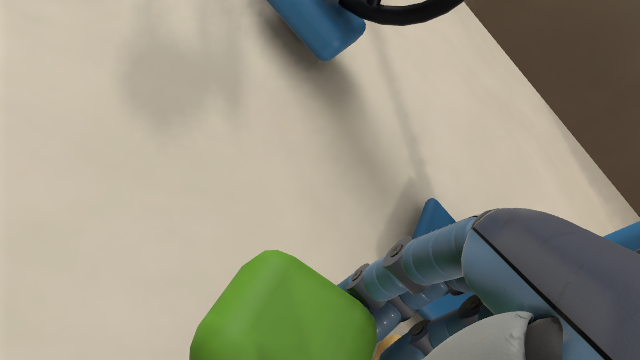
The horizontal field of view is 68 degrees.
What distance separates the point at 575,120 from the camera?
76.30 inches

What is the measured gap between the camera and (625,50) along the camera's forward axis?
1.759 meters

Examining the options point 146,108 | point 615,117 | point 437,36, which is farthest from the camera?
point 615,117

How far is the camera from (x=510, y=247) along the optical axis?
9.6 centimetres

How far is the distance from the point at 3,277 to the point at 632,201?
2321 millimetres

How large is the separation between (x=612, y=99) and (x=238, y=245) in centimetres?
200.9

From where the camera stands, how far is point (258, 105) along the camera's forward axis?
343 millimetres

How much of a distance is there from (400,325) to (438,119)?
0.303m

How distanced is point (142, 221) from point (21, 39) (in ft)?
0.367

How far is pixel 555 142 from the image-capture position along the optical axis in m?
0.887

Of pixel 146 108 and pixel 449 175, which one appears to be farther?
pixel 449 175

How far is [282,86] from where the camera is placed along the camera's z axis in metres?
0.376

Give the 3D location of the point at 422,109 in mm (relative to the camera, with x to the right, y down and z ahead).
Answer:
(117, -80, 542)

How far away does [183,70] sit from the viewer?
12.17 inches

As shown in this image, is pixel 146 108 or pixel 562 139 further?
pixel 562 139

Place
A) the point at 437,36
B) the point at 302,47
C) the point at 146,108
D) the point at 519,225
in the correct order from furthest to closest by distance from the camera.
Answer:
the point at 437,36 → the point at 302,47 → the point at 146,108 → the point at 519,225

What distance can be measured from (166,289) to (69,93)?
4.43 inches

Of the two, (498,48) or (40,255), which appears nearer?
(40,255)

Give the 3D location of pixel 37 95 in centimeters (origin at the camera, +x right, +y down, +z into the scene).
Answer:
(-13.7, -4.1, 23.1)

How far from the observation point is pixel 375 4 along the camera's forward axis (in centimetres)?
39.3

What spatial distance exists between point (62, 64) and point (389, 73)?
35.9 cm

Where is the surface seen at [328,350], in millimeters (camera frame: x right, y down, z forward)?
(2, 49, 137)

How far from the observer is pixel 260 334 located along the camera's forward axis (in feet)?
0.427
